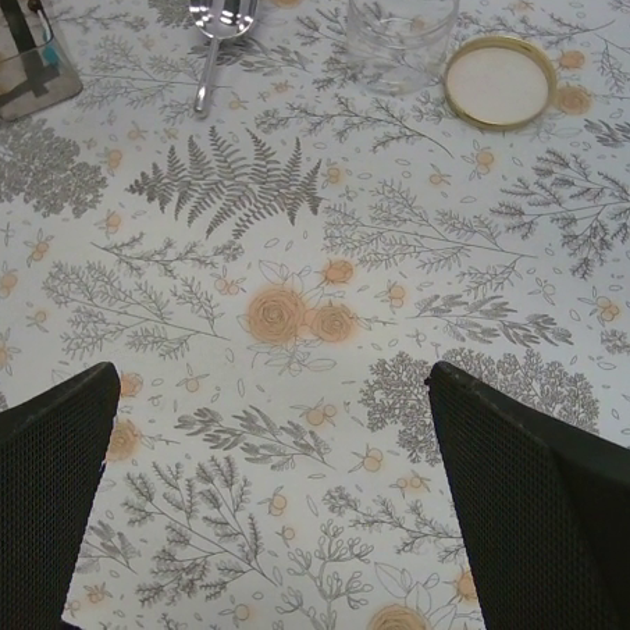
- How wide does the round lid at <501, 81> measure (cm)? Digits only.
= 8.5
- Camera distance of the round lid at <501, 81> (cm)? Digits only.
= 43.7
